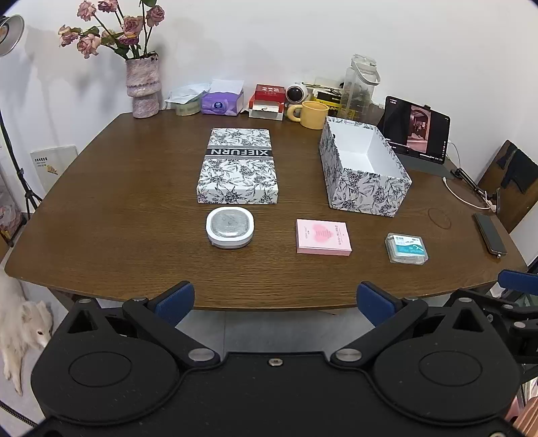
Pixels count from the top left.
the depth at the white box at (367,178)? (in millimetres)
446 millimetres
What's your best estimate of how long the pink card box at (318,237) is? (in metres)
0.095 metres
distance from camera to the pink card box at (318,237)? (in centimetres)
42.8 centimetres
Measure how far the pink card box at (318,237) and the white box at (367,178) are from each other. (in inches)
5.9 inches
